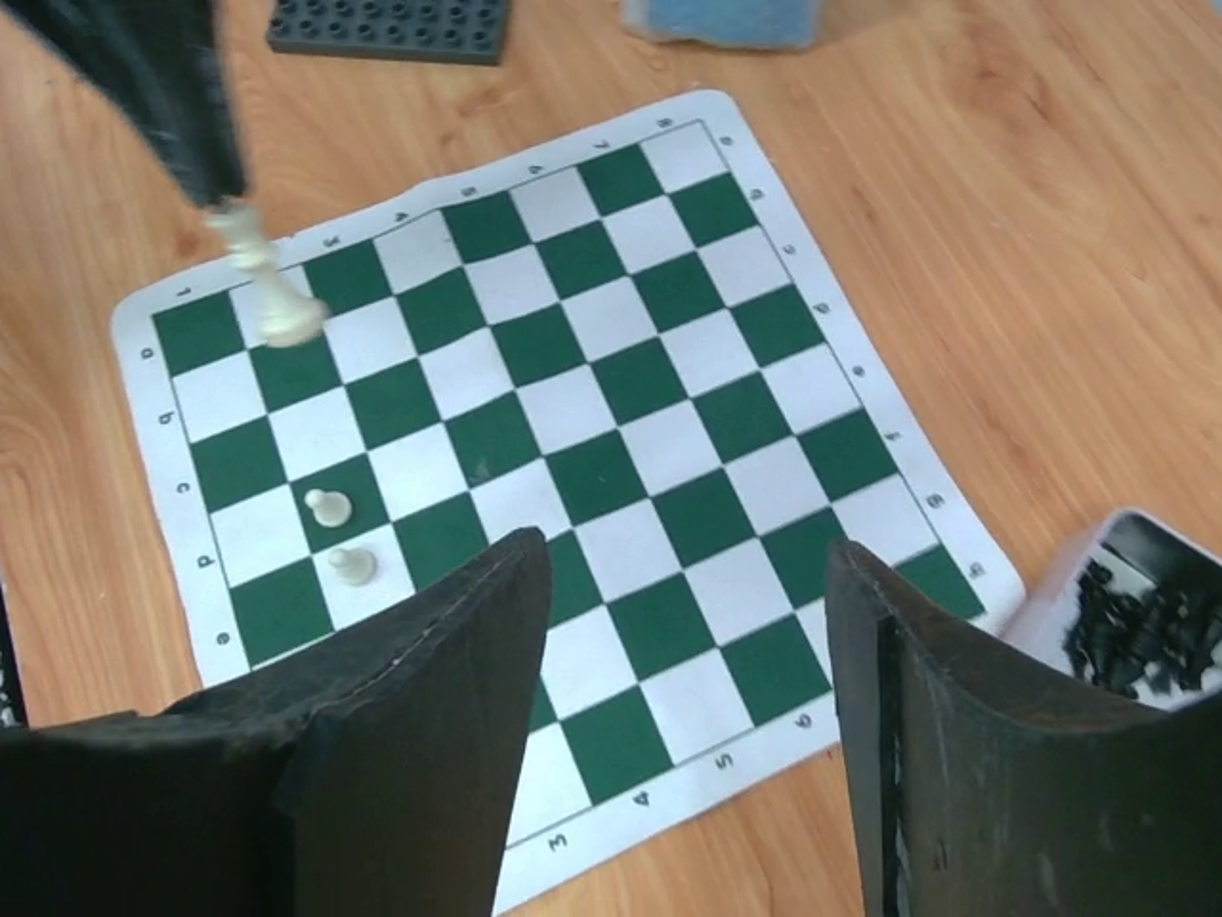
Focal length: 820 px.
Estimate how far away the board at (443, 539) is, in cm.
37.0
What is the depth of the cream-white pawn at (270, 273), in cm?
21.8
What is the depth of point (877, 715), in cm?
10.0
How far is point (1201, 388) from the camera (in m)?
0.404
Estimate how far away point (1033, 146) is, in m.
0.449
